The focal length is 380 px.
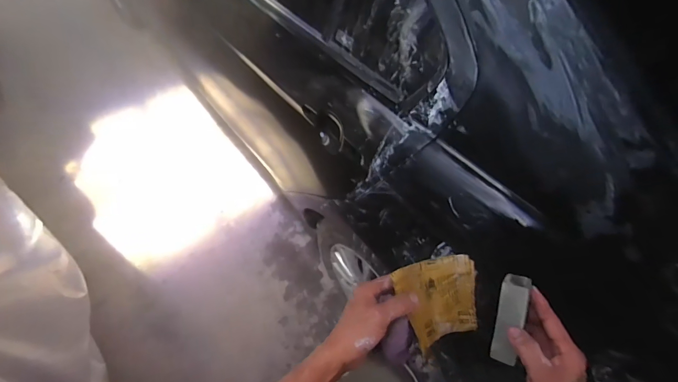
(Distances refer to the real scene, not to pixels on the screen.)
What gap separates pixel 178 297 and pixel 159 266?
0.169 meters

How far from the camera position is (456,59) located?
663 mm

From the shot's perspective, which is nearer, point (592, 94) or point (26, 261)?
point (592, 94)

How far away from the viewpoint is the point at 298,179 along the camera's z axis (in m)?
1.311

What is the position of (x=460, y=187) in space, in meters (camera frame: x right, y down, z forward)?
(0.226, -0.007, 0.706)

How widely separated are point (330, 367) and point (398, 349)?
0.309ft

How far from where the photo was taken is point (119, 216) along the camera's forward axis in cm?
173.9

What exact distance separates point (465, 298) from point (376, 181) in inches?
14.02

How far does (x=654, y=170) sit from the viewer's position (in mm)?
571

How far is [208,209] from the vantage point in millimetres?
1798

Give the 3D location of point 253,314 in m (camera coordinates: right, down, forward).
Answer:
(-0.347, 0.501, 1.542)

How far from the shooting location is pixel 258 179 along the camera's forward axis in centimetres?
190.0

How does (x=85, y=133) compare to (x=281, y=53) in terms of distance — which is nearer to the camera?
(x=281, y=53)

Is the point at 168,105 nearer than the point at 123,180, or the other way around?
the point at 123,180

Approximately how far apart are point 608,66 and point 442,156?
0.287 metres

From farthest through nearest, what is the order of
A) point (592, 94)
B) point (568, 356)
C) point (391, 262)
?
point (391, 262), point (592, 94), point (568, 356)

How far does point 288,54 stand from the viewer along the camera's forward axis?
0.943m

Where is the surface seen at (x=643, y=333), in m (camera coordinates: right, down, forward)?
(0.475, 0.223, 0.590)

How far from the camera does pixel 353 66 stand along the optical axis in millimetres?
837

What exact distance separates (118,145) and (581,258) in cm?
206.5

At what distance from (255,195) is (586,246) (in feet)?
4.763

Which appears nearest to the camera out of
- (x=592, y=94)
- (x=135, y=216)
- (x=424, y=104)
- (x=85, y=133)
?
(x=592, y=94)

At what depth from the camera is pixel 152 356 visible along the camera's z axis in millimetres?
1378
